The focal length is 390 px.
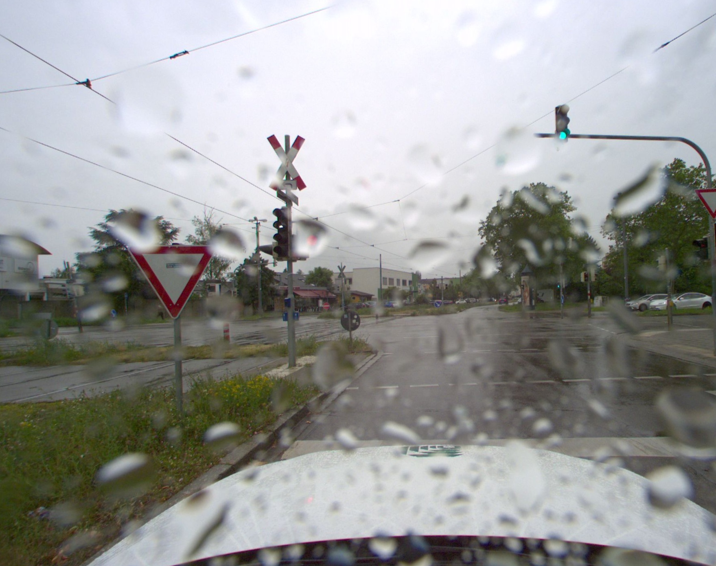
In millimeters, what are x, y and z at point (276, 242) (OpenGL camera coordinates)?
(-1748, 890, -9350)

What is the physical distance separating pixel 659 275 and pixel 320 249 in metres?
58.7

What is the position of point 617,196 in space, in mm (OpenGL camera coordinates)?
(6685, 2230, -9287)

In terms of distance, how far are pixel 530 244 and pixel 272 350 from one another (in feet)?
140

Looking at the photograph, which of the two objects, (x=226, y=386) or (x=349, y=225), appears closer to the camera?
(x=226, y=386)

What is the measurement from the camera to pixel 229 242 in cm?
5336

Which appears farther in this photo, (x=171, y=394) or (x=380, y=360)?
(x=380, y=360)

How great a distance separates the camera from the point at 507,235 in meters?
47.4

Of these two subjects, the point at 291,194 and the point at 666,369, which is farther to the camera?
the point at 666,369

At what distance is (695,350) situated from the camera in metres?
8.70

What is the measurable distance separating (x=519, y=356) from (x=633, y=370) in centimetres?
275

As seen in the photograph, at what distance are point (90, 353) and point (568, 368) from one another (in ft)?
45.8

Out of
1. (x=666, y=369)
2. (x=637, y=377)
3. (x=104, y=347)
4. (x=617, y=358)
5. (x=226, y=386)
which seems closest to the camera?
(x=226, y=386)

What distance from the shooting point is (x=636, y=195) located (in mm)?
9068

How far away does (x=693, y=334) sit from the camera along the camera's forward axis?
37.4ft

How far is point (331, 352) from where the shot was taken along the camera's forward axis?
10998 mm

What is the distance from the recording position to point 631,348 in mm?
9831

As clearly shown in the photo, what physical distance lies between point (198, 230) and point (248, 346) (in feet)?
135

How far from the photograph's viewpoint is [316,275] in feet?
235

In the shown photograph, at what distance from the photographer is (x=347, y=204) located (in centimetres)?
960

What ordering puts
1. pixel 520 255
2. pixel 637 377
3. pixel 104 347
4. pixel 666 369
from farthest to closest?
pixel 520 255 → pixel 104 347 → pixel 666 369 → pixel 637 377

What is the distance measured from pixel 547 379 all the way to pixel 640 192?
5981 mm

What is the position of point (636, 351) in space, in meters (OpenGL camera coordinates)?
(7.31, -1.77, -9.29)
